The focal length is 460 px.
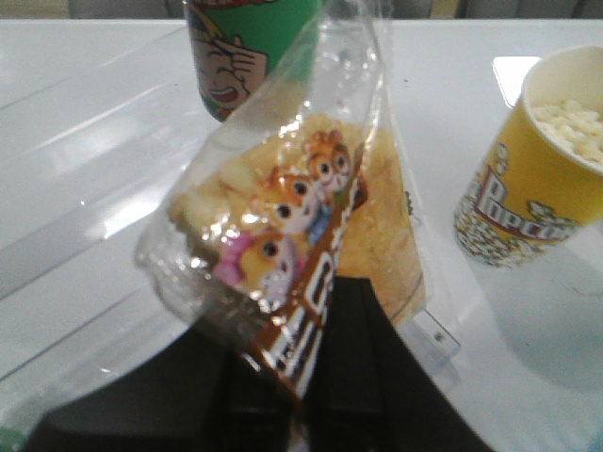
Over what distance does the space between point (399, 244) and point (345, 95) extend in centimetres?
5.2

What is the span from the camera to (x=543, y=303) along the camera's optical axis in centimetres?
42.1

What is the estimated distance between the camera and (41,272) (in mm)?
411

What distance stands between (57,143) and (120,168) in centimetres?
7.6

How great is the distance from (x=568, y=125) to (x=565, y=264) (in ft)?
0.63

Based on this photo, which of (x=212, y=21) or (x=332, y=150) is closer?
(x=332, y=150)

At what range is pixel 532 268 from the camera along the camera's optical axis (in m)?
0.44

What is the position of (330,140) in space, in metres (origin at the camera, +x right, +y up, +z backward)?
(0.007, 0.016, -0.112)

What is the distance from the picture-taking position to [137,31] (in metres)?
0.58

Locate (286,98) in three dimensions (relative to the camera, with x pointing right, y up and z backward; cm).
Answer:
(-0.4, 3.0, -13.0)

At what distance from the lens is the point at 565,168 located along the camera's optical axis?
0.29m

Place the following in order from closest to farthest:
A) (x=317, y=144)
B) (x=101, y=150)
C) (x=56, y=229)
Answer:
(x=317, y=144) < (x=56, y=229) < (x=101, y=150)

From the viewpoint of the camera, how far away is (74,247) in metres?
0.42

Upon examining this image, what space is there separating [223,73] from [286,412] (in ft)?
0.58

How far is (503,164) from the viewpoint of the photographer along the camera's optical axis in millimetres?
342

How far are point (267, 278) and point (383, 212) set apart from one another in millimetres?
61

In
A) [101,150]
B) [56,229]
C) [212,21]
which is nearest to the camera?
[212,21]

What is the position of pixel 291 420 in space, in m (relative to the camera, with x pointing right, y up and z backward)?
(-0.002, -0.038, -0.082)

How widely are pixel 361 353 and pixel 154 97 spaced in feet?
1.63

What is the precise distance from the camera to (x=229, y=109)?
9.53 inches

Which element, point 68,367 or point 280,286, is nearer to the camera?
point 280,286

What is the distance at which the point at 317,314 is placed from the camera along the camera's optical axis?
93 millimetres
